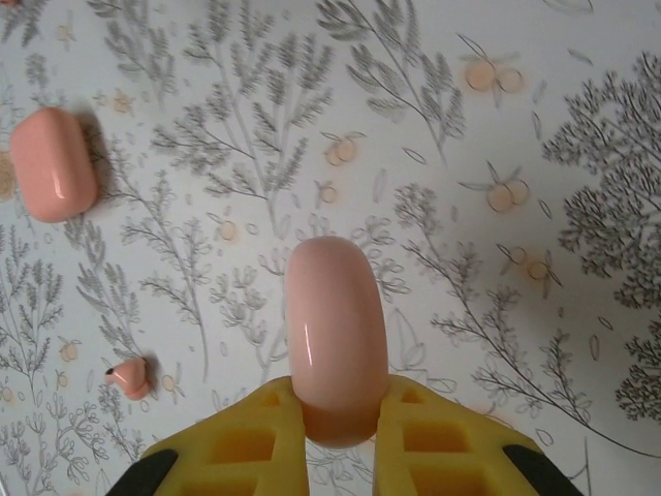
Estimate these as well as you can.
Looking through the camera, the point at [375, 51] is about 16.8 centimetres away.
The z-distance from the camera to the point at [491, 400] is 15.8 centimetres.
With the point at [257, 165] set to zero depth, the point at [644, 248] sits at -5.1 centimetres.
